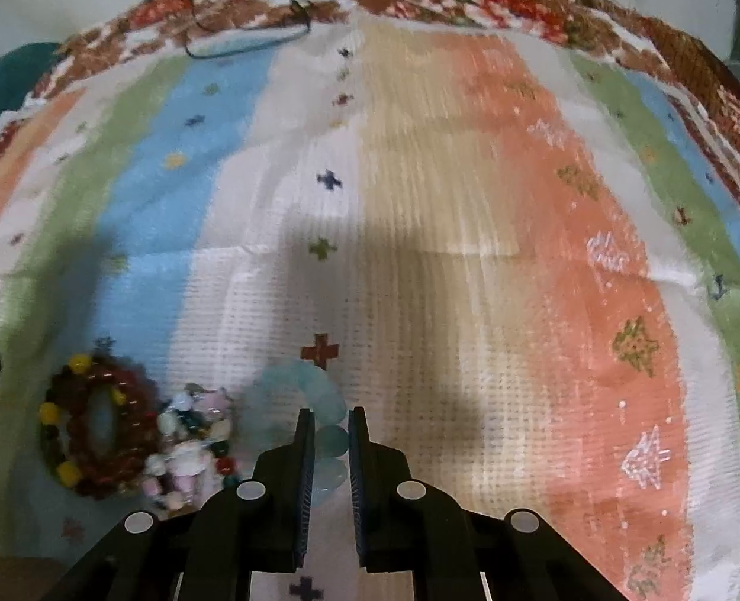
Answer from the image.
- I wonder if point [403, 393] is further away from the camera than point [243, 102]. (Y/N)
- N
- How far away from the viewer does point [263, 59] sit in centimetres?
- The distance from the camera to point [263, 59] is 34.7 cm.
- Can you tell how far point [523, 151] is from the camera in centimetres?
- The depth of point [523, 151] is 26.0 cm.
- Estimate the distance between the camera and point [122, 393]. [centimetres]
- Point [122, 393] has a depth from the camera of 15.9 cm.
- At what distance from the camera does point [417, 239] appear in centimetres?
- From the lens, point [417, 239] is about 20.9 cm away.
- Can you tell how far point [330, 295] is from the camera in centimetres?
- The scene depth at point [330, 295] is 19.1 cm.
- What is the Euclidean distance between point [243, 102] and point [523, 151] in centimetres?
- Measured point to point, point [243, 102] and point [523, 151] are 25.4 cm apart.
